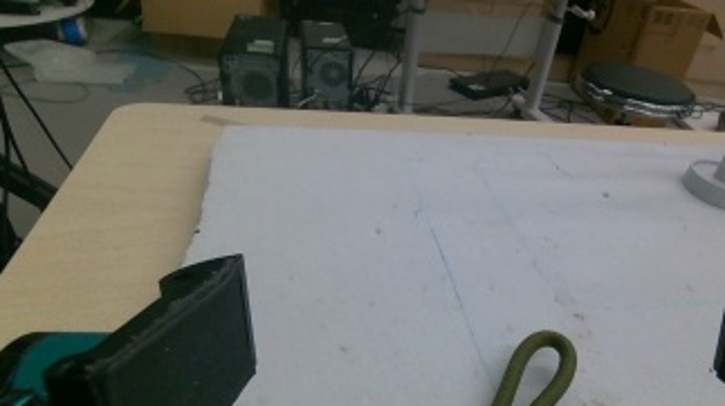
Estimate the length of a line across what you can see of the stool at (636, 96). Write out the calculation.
True size ≈ 29.7 cm
Edge pixels: (577, 82), (693, 110)
Apparent size = sqrt((693 - 577)^2 + (110 - 82)^2) = 119 px
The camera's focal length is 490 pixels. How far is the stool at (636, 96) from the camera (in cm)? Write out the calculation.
Depth = focal length * true size / apparent size = 490 * 29.7 / 119 = 122.3 cm
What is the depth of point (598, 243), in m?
0.313
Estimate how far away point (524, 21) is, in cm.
218.9
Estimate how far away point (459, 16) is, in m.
2.164
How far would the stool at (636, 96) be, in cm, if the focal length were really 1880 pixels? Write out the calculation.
Depth = focal length * true size / apparent size = 1880 * 29.7 / 119 = 469.2 cm
